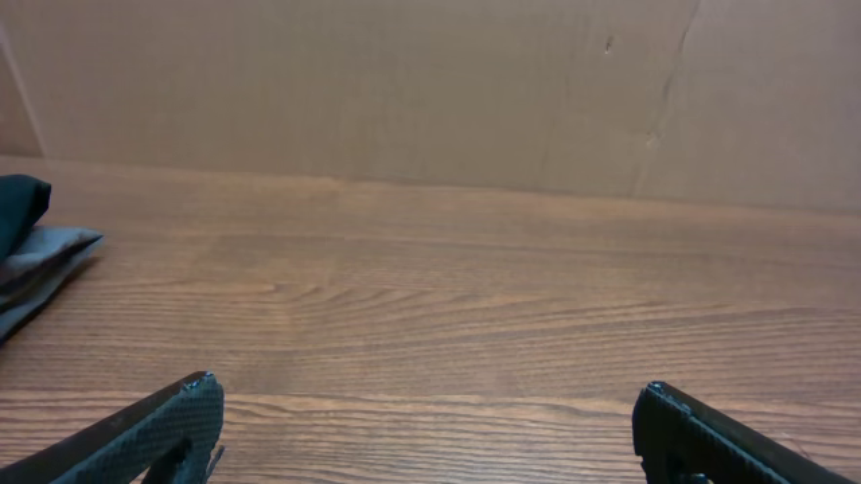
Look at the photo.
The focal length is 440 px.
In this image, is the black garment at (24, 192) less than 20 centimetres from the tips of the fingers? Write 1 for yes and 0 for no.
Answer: 0
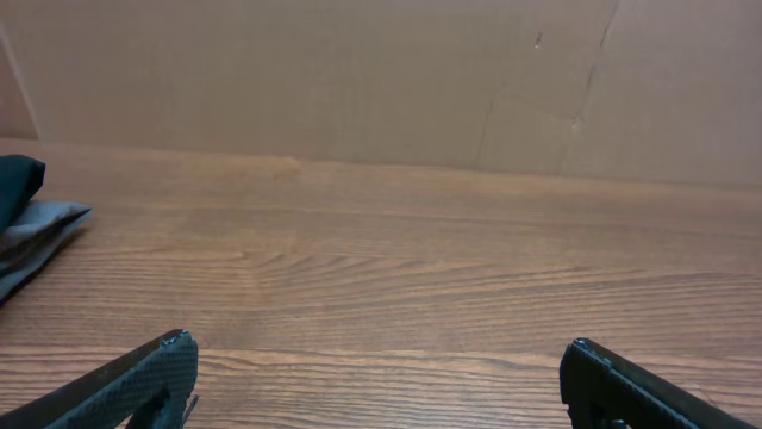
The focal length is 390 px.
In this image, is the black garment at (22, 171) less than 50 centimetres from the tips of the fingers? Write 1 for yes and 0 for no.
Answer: 1
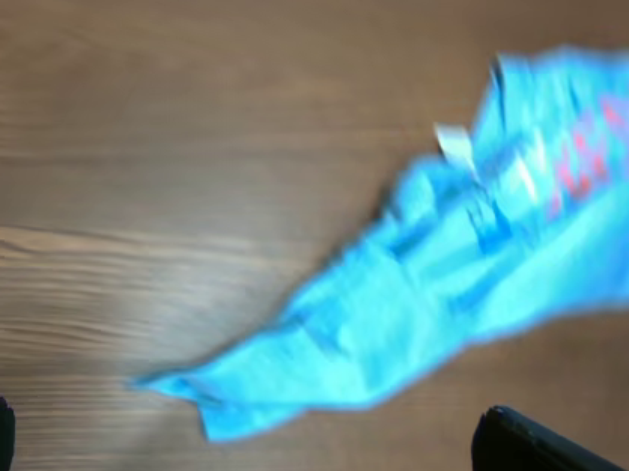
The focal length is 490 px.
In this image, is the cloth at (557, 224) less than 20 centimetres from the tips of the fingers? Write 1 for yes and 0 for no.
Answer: 0
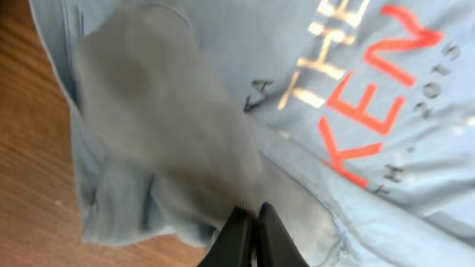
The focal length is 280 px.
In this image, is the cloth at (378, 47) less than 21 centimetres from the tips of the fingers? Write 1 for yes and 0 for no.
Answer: 1
